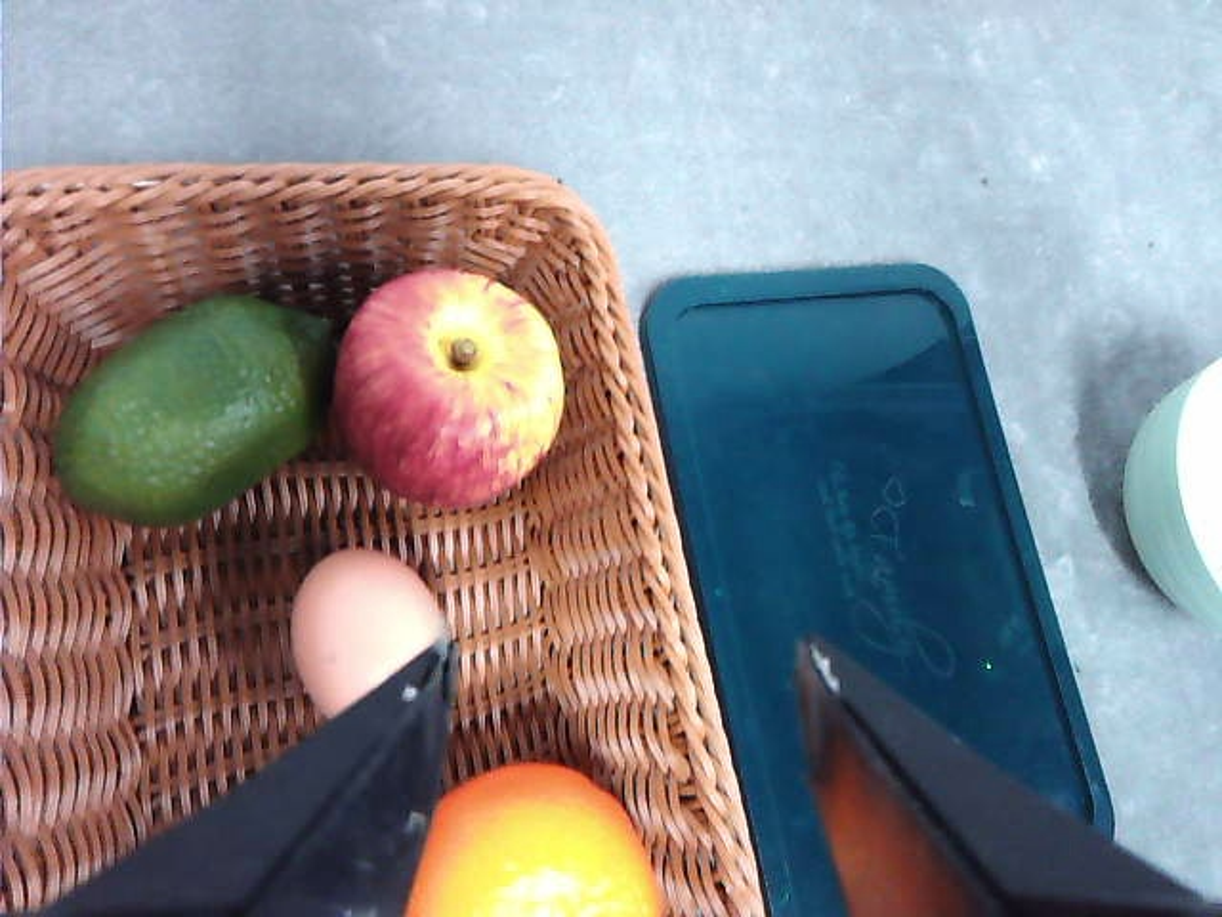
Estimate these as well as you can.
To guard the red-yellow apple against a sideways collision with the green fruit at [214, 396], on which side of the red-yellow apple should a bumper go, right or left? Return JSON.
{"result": "left"}
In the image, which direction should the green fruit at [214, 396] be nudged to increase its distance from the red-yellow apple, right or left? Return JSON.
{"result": "left"}
